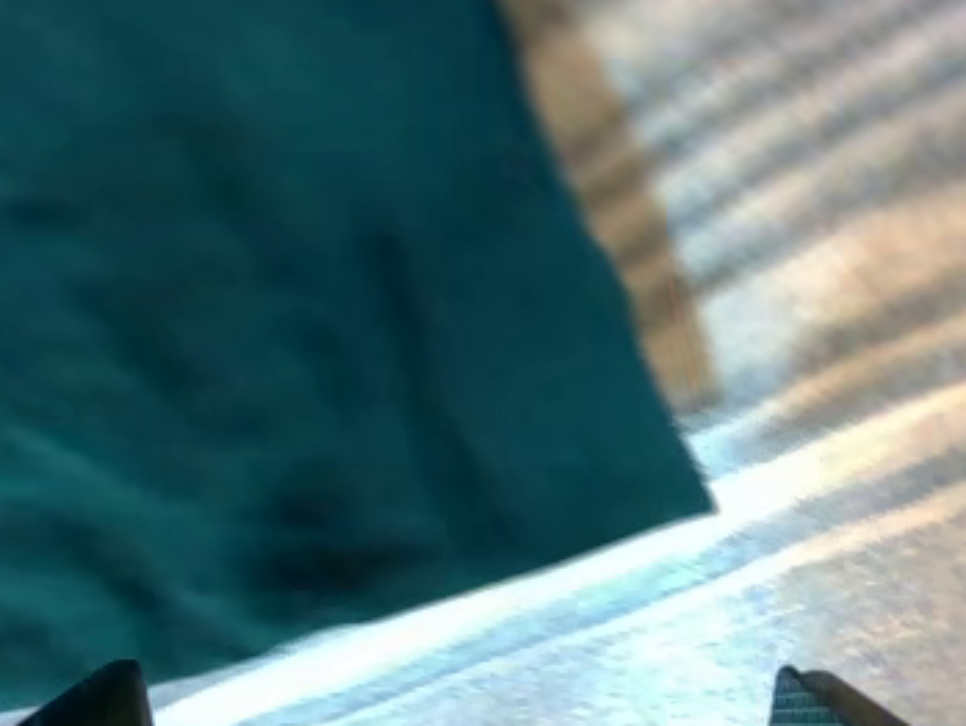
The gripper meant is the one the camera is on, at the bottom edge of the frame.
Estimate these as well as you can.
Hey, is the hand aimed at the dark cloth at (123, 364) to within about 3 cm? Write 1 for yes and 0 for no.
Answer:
0
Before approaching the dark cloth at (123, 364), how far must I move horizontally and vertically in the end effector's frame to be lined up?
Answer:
4.2 cm left / 2.9 cm up
